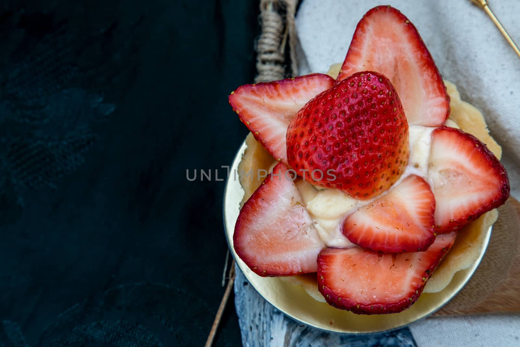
<question>What's the distance to the whole strawberry @ (351, 137) from the camera position in cm?</question>
<answer>Approximately 18.6 centimetres</answer>
<question>Where along the depth axis is the halved strawberry @ (377, 276), counting from the camera in cm?</question>
<answer>Approximately 19.4 centimetres</answer>
<question>Range to the strawberry tart in cm?</question>
<answer>Approximately 18.9 centimetres</answer>
<question>does the spot at pixel (293, 1) sit closer to the lens than the golden plate does
Answer yes or no.</question>
<answer>No</answer>
<question>need distance the golden plate @ (321, 310) to the strawberry tart @ (366, 175)
Give it in cm.</question>
<answer>Approximately 5.9 centimetres</answer>
